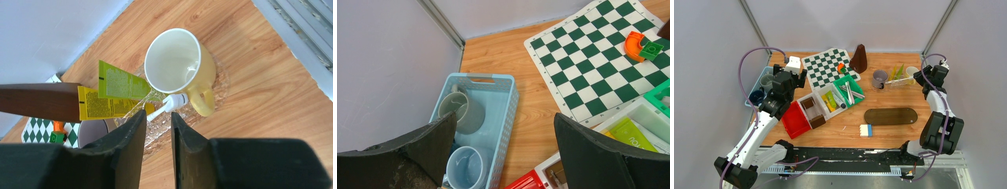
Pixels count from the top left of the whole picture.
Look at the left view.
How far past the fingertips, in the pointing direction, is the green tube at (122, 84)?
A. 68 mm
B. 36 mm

A

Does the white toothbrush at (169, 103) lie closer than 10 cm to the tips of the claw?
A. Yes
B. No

A

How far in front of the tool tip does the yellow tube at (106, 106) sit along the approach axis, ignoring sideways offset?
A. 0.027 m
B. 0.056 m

B

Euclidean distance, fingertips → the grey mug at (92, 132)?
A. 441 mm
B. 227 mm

B

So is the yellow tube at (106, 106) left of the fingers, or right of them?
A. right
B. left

B

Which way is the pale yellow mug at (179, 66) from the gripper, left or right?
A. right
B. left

A

